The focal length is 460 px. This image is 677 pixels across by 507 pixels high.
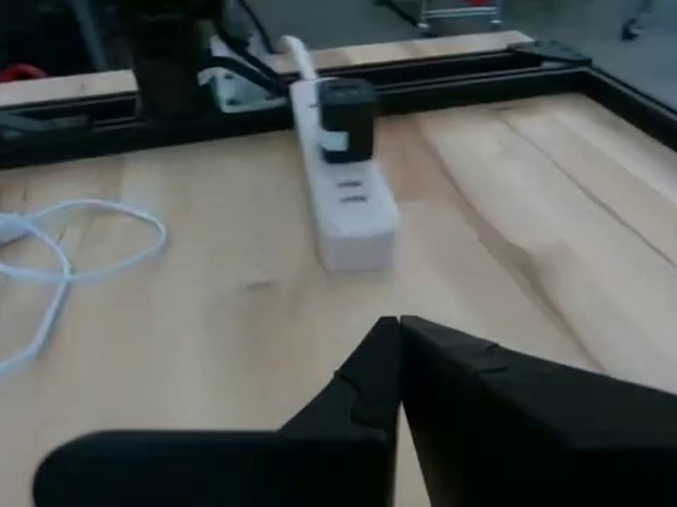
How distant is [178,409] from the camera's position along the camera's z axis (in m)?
0.200

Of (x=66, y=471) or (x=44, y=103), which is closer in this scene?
(x=66, y=471)

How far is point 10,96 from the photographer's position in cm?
43.6

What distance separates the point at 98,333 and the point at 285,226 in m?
0.125

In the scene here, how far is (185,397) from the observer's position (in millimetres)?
204

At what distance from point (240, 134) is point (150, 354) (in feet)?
0.718

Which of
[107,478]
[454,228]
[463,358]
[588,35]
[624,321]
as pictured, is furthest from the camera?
[588,35]

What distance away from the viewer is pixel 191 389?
207mm

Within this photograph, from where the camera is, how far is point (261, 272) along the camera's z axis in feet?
0.873

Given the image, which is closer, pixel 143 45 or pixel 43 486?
pixel 43 486

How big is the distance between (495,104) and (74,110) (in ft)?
1.242

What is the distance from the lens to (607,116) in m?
0.415

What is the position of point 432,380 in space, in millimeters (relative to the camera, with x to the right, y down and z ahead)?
(17, 22, 80)

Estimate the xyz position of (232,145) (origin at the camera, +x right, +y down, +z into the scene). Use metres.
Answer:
(-0.088, -0.089, 0.380)

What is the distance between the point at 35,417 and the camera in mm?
198

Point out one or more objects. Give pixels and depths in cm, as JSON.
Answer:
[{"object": "white power strip", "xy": [347, 211], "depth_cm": 24.5}]

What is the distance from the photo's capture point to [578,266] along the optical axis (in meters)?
0.261

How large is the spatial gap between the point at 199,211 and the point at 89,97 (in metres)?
0.172
